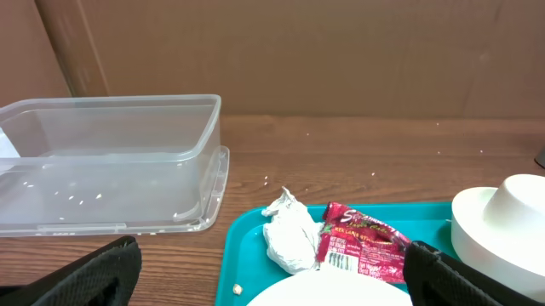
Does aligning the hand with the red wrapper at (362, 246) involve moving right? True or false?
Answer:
true
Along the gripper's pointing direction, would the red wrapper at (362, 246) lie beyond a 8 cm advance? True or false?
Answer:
true
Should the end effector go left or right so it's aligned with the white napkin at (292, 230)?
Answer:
Right, no doubt.
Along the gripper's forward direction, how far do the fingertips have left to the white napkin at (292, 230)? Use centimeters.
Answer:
Roughly 14.0 cm ahead of the tips.
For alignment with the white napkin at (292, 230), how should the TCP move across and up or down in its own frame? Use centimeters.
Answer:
You'd move 1.9 cm right and 11.5 cm down.
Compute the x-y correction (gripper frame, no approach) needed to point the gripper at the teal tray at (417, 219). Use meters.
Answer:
The sideways and vertical offset from the gripper's axis to the teal tray at (417, 219) is 0.172 m right and 0.142 m down.
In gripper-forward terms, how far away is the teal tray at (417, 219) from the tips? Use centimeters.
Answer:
About 18.9 cm.
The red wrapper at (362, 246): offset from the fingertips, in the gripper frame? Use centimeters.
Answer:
Move 8.6 cm right, 12.5 cm down and 12.9 cm forward.
